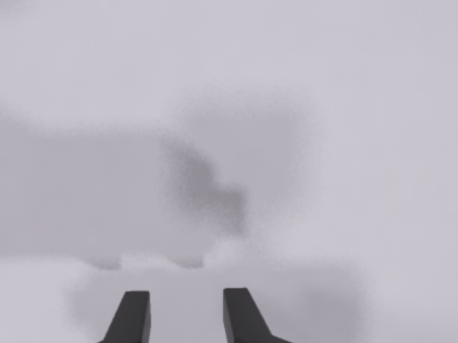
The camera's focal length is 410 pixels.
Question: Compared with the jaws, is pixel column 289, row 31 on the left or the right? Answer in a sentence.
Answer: Compared with the jaws, pixel column 289, row 31 is off to the right.

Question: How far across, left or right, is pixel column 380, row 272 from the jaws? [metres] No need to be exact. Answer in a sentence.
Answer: The left/right gap between the gripper fingers and pixel column 380, row 272 measures 0.08 m to the right.

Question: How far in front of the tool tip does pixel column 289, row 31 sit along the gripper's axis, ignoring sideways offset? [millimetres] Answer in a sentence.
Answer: Along where the gripper points, the separation between its tips and pixel column 289, row 31 is 35 mm.

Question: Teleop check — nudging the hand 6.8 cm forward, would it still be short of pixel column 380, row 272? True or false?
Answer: False.

